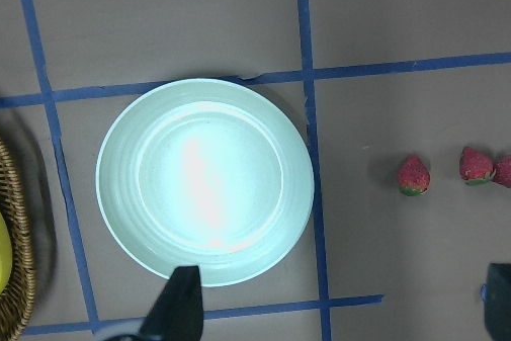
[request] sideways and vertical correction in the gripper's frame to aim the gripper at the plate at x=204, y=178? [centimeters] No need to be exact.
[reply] Left: 12 cm; down: 4 cm
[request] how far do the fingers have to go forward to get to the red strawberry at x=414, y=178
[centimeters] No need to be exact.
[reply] 28 cm
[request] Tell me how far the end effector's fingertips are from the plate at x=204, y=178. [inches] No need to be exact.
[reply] 12 in
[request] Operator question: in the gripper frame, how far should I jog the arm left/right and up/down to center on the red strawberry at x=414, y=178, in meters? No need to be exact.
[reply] Right: 0.08 m; down: 0.03 m
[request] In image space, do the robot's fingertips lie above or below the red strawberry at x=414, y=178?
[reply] Below
